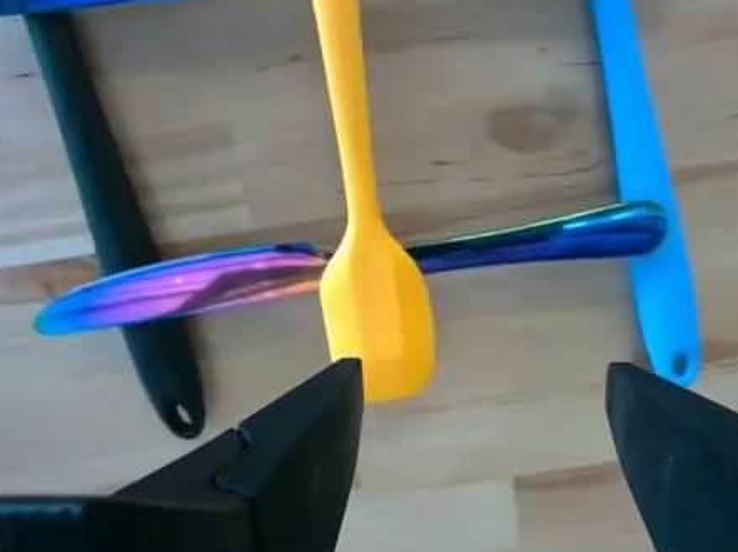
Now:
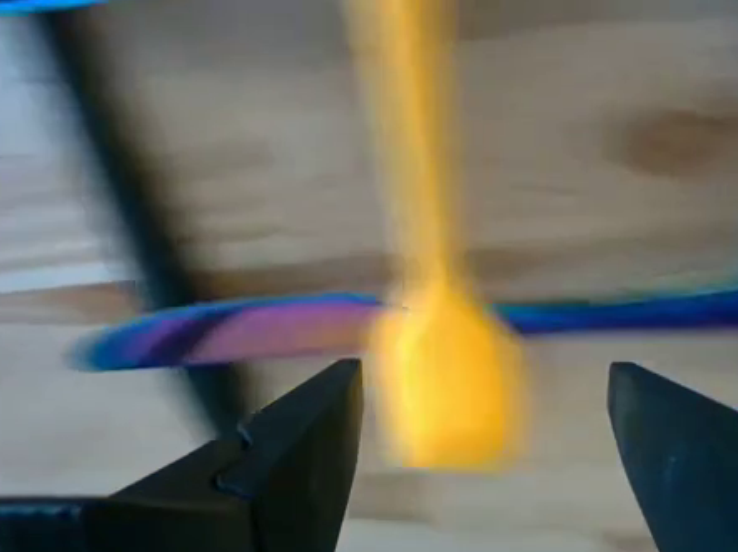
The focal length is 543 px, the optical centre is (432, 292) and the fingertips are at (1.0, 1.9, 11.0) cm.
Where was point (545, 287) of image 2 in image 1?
[440, 236]
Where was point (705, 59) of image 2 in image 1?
[543, 70]
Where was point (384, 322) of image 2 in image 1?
[319, 264]
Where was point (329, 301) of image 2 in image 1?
[272, 250]
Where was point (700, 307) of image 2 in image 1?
[559, 244]
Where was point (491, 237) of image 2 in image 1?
[397, 202]
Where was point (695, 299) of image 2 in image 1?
[555, 237]
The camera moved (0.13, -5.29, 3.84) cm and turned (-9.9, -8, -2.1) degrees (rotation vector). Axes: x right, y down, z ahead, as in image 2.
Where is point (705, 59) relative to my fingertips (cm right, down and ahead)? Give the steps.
Match in image 1: (543, 70)
Lens distortion: small
With the camera's turn undone = (543, 70) rotated by (9.9, 8, 2.1) degrees = (651, -56)
Disparity in y = -56 - 59 = -115 px
Pixels from centre = -56 - 292 = -348 px
Depth = (focal length · move down - pixels from centre · move ahead) / disparity = (543 · (-5.29) - (-348) · 3.84) / (-115) = (-2872.47 - (-1336.32)) / (-115) = -1536.15 / (-115) = 13.4 cm
Right of the camera = (x - centre x) · depth / focal length = (705 - 432) · 13.4 / 543 = 6.7 cm
Down from the camera = (y - centre y) · depth / focal length = (59 - 292) · 13.4 / 543 = -5.7 cm
From the fingertips = (right, down, depth) - fingertips = (6.7, -5.7, 13.4) - (1.0, 1.9, 11.0) = (5.7, -7.6, 2.4) cm
Would the fingertips close on that exact spot? no
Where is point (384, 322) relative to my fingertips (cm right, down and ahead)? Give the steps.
Match in image 1: (319, 264)
Lens distortion: small
With the camera's turn undone = (319, 264) rotated by (9.9, 8, 2.1) degrees = (398, 167)
Disparity in y = 167 - 322 = -155 px
Pixels from centre = 167 - 292 = -125 px
Depth = (focal length · move down - pixels from centre · move ahead) / disparity = (543 · (-5.29) - (-125) · 3.84) / (-155) = (-2872.47 - (-480)) / (-155) = -2392.47 / (-155) = 15.4 cm
Right of the camera = (x - centre x) · depth / focal length = (384 - 432) · 15.4 / 543 = -1.4 cm
Down from the camera = (y - centre y) · depth / focal length = (322 - 292) · 15.4 / 543 = 0.9 cm
From the fingertips = (right, down, depth) - fingertips = (-1.4, 0.9, 15.4) - (1.0, 1.9, 11.0) = (-2.4, -1.0, 4.4) cm
Would the fingertips close on that exact spot? no
